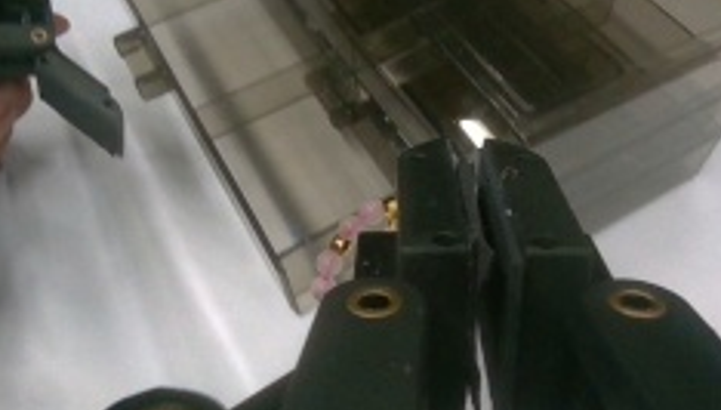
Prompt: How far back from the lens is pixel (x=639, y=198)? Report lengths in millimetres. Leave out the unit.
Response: 298

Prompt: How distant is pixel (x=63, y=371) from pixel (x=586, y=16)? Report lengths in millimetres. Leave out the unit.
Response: 276

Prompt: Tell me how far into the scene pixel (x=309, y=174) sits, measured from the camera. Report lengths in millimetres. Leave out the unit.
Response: 324

